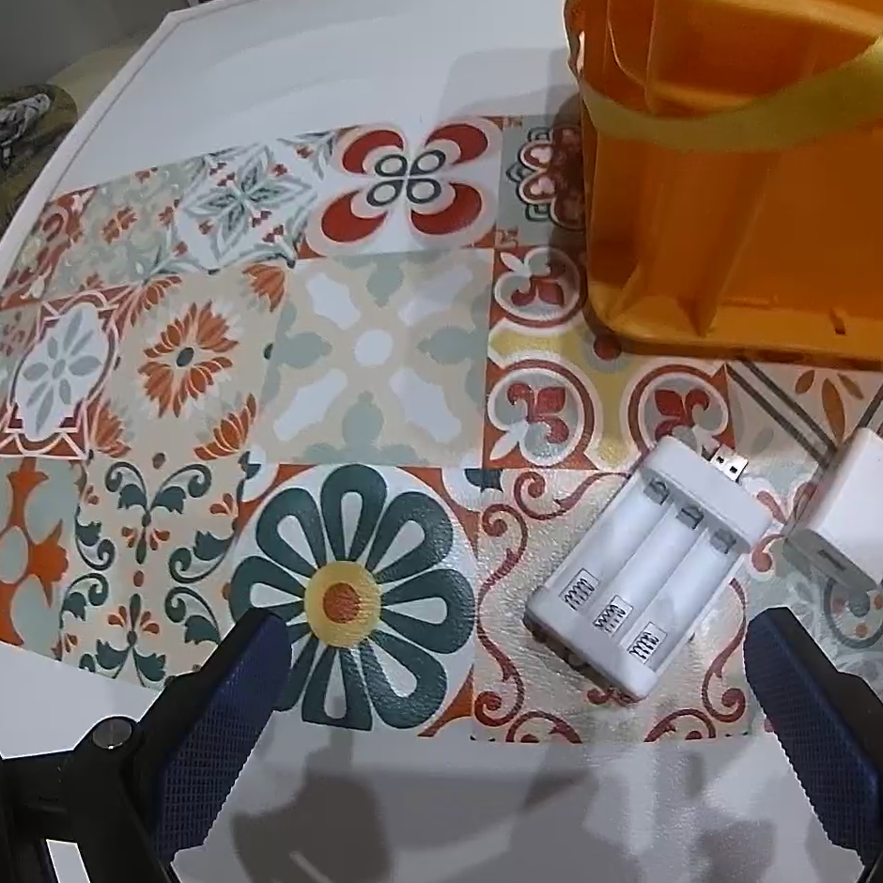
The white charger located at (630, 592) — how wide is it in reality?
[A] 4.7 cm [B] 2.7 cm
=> A
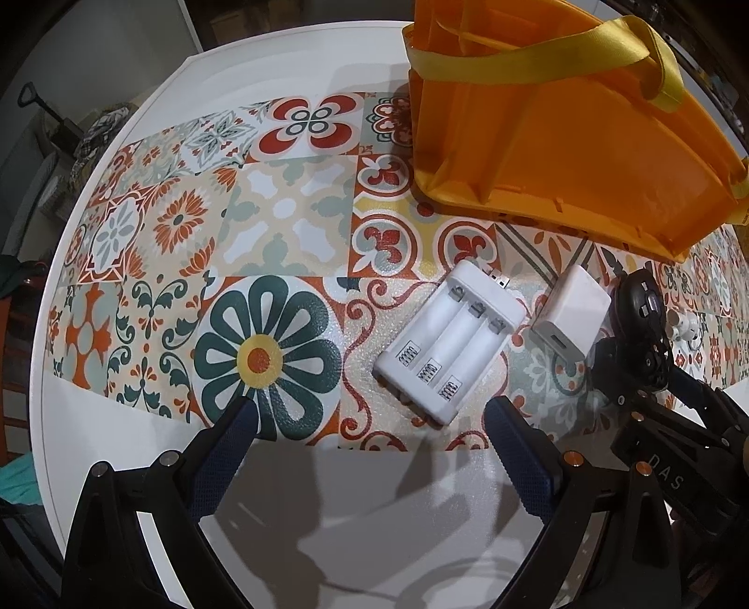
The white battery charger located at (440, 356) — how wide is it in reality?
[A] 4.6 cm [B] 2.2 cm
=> A
